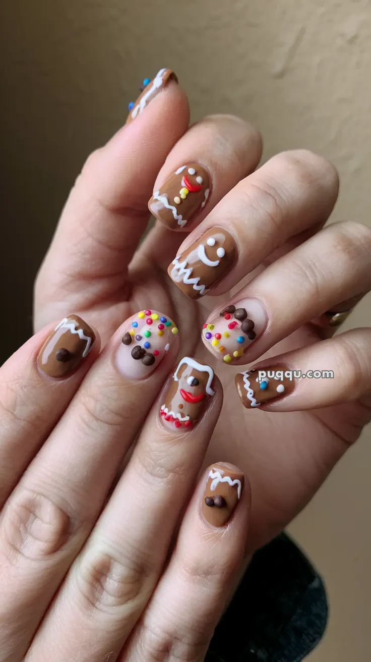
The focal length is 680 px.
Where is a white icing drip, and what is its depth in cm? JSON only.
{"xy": [148, 93], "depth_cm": 15.7}
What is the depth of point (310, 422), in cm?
17.3
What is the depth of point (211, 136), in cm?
15.3
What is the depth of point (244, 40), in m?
0.201
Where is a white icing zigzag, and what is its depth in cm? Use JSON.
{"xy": [74, 331], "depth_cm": 14.5}
